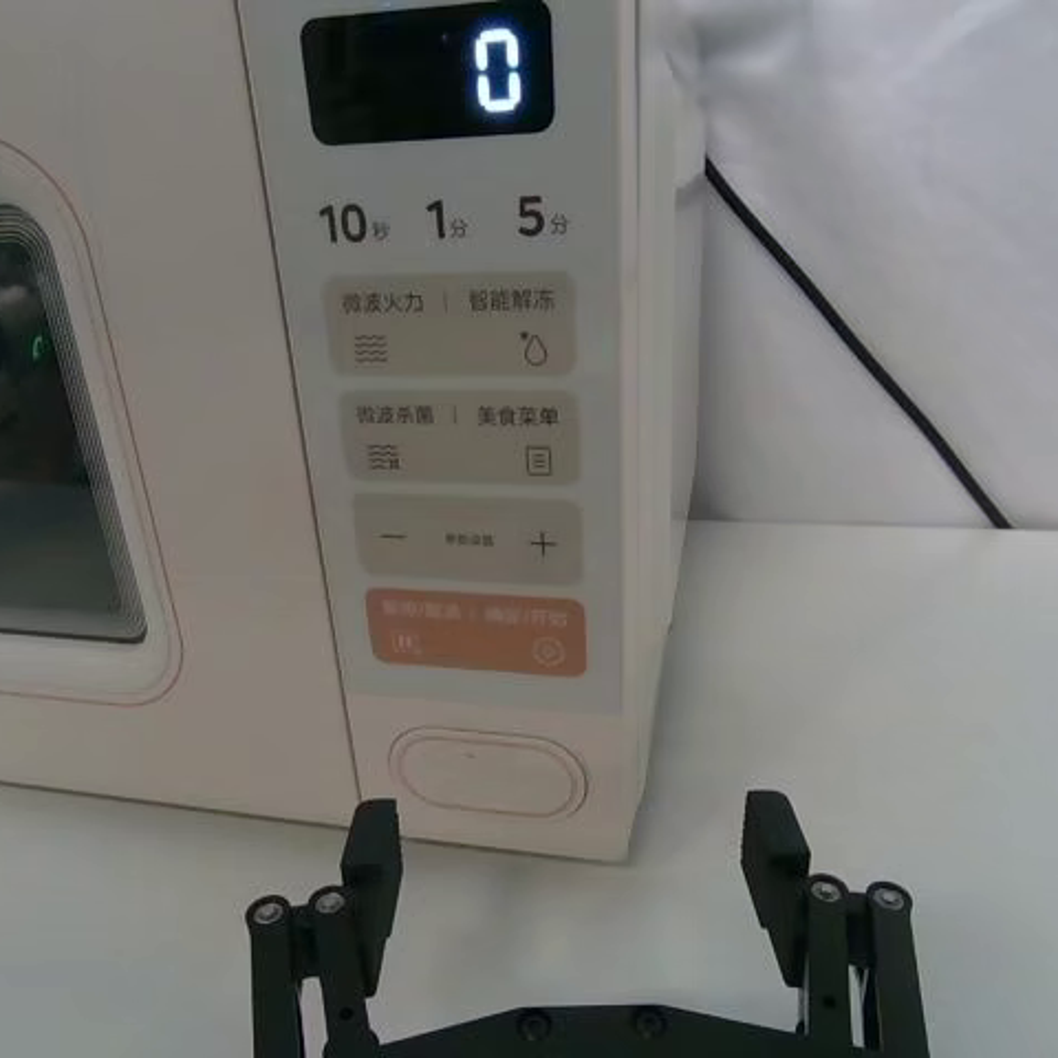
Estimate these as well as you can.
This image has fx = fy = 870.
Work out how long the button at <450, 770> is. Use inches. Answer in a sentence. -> The length of the button at <450, 770> is about 2.3in.
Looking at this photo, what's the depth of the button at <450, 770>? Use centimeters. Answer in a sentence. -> Relative to the camera, the button at <450, 770> sits at a depth of 24.9cm.
